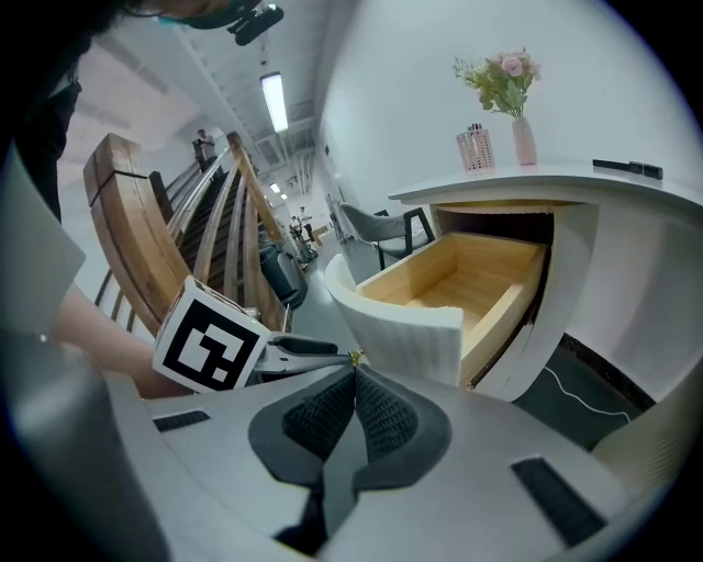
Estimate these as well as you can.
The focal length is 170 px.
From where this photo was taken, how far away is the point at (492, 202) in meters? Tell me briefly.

It's about 0.20 meters away.

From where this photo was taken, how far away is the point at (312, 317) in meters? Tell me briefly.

It's about 1.52 meters away.

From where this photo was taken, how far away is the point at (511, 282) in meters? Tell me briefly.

It's about 0.27 meters away.

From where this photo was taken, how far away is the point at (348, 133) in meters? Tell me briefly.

It's about 1.50 meters away.

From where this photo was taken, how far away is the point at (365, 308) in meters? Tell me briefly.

It's about 0.14 meters away.

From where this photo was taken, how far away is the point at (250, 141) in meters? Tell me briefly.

It's about 1.94 meters away.

